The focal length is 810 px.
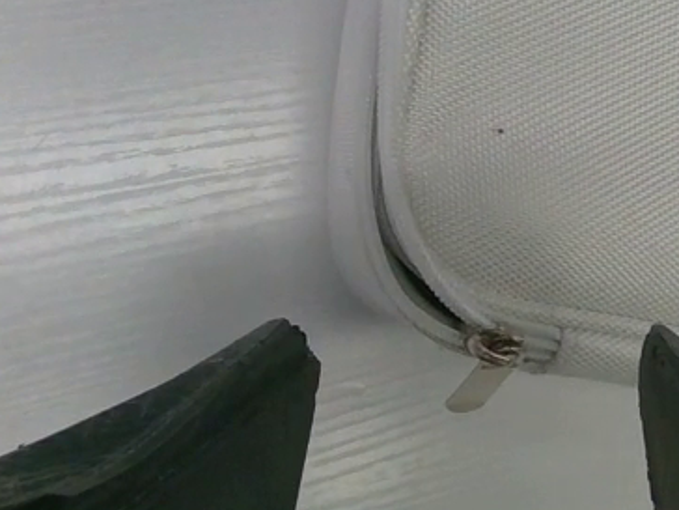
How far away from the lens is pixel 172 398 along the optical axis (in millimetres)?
109

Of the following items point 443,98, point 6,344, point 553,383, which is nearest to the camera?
point 443,98

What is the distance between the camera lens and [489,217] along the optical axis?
6.96 inches

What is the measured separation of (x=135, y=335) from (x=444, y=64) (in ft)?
0.433

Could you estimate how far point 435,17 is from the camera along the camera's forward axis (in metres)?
0.173

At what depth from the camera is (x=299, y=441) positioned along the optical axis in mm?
142

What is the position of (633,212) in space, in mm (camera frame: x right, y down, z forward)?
(68, -10, 178)

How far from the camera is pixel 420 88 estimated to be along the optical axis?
173 millimetres

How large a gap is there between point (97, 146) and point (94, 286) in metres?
0.041

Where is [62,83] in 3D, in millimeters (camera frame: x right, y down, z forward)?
(-77, -49, 250)

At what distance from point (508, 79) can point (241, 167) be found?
10.7 centimetres

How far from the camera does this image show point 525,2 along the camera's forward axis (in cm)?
17.3

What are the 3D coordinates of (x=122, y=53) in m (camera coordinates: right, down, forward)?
(-0.062, -0.059, 0.252)

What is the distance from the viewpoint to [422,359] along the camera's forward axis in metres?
0.265

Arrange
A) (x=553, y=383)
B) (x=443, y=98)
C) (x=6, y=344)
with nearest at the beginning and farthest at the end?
(x=443, y=98)
(x=6, y=344)
(x=553, y=383)

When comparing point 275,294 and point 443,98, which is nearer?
point 443,98

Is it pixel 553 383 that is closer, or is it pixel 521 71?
pixel 521 71

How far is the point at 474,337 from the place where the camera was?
7.01 inches

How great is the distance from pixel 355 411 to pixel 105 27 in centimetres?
13.8

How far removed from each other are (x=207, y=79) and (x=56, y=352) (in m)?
0.091

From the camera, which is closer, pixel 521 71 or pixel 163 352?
pixel 521 71

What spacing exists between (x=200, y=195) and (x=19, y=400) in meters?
0.077

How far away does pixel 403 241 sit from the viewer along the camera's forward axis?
0.573 ft
